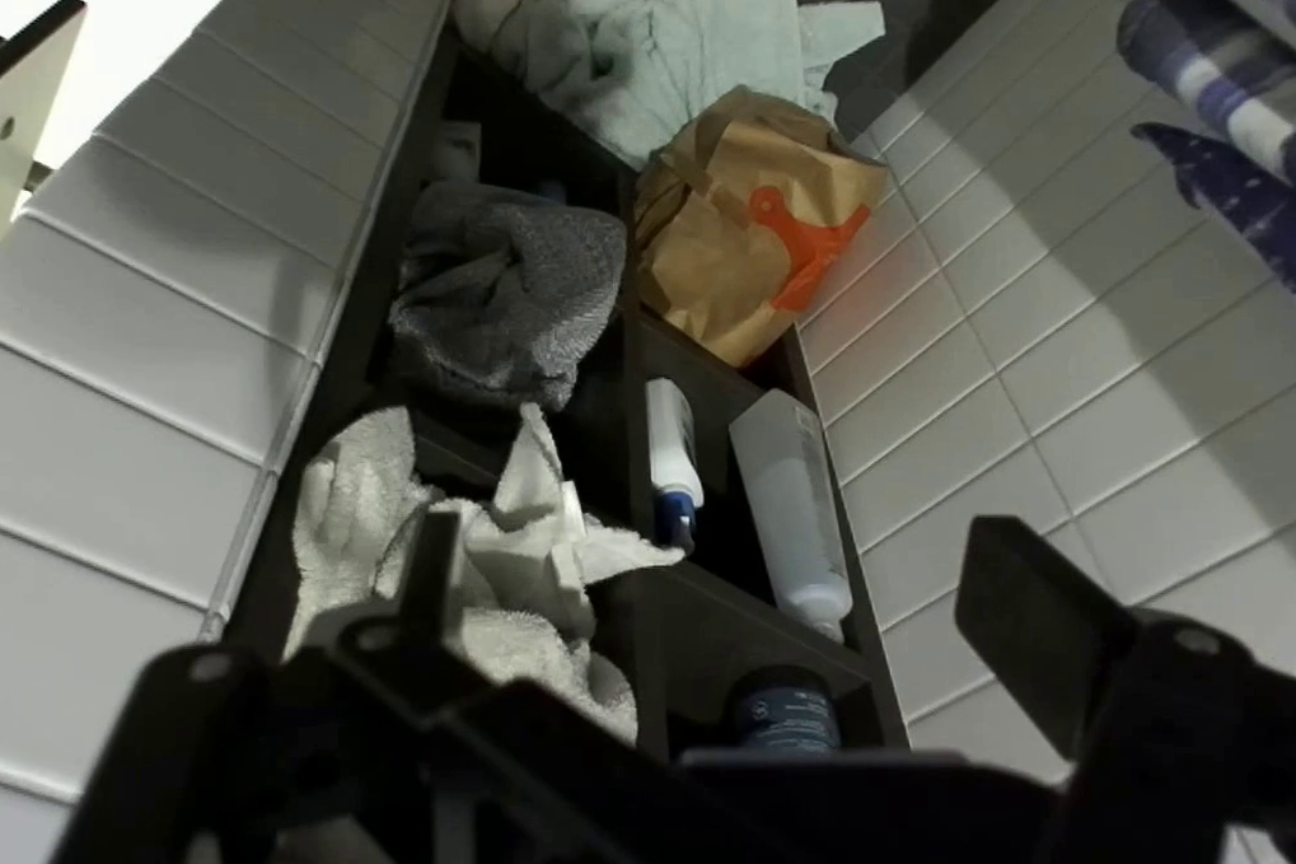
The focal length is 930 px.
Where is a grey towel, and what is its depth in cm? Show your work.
Pixel: (517, 258)
Edge pixels: (480, 403), (529, 195)
Size in pixels = √((529 − 480)² + (403 − 195)²) = 214 px
Physical size ≈ 15.3 cm
Depth = focal length × physical size ÷ size in pixels = 930 × 15.3 ÷ 214 = 66.5 cm
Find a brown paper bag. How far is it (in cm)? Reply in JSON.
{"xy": [759, 195], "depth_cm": 75.7}
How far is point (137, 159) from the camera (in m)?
0.43
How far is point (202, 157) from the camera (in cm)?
46.4
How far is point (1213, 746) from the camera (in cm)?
8.9
